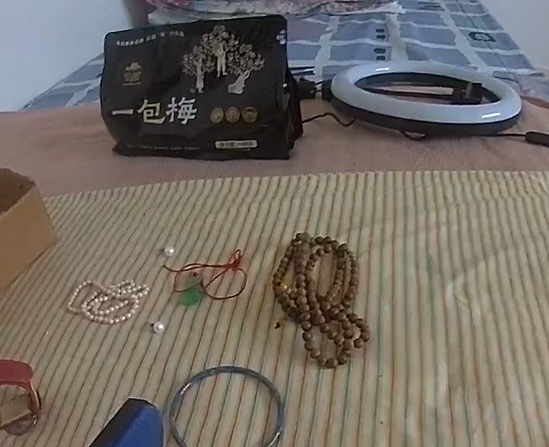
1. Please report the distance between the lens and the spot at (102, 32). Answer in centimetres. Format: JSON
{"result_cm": 114.9}
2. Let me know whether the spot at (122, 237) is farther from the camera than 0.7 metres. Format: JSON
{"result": false}
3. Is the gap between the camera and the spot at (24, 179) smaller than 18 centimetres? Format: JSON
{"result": false}
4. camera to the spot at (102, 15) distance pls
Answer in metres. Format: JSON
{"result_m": 1.131}
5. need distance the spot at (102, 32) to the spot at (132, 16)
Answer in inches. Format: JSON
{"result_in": 6.4}
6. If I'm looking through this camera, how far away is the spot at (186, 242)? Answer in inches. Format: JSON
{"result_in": 16.3}
